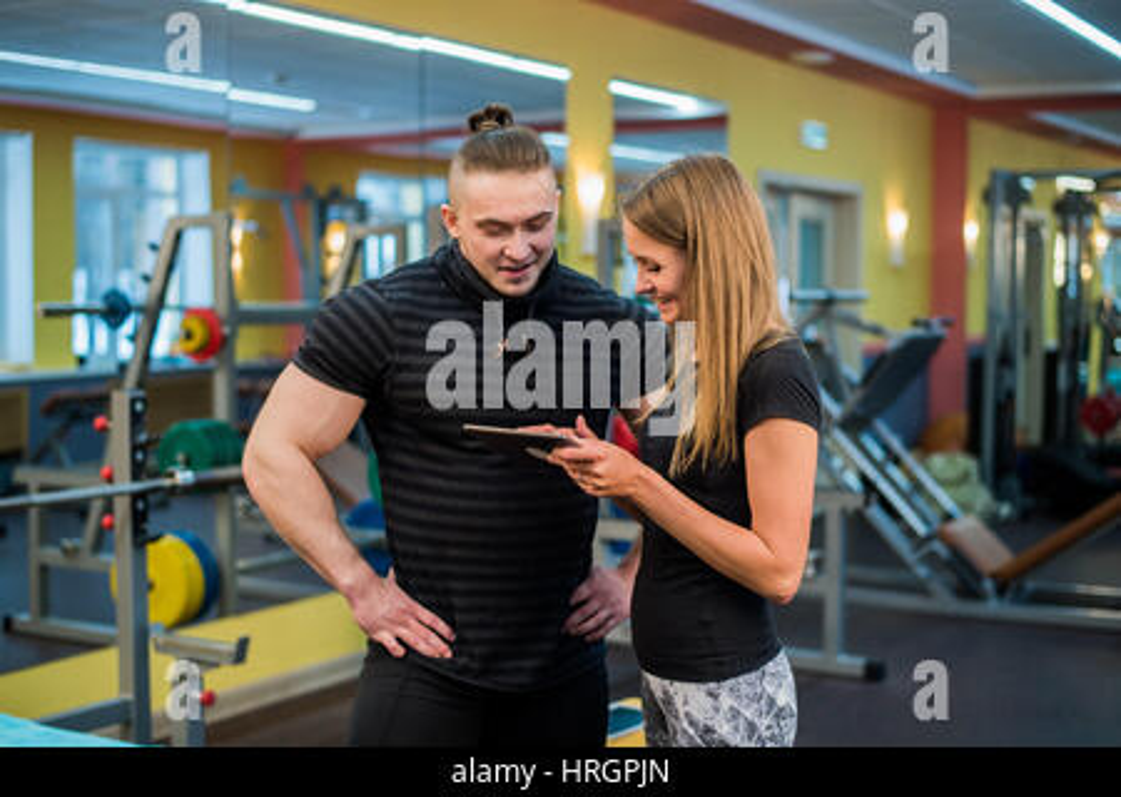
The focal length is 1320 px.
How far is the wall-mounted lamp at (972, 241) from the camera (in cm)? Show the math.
Endpoints: (971, 219), (971, 264)
Actual span ≈ 32.9 cm
Span in pixels = 264 - 219 = 45 px
Distance = focal length × actual span / span in pixels = 1320 × 32.9 / 45 = 965.1 cm
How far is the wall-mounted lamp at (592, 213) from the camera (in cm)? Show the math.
Endpoints: (592, 173), (589, 254)
Actual span ≈ 37.4 cm
Span in pixels = √((592 - 589)² + (254 - 173)²) = 81 px
Distance = focal length × actual span / span in pixels = 1320 × 37.4 / 81 = 609.5 cm
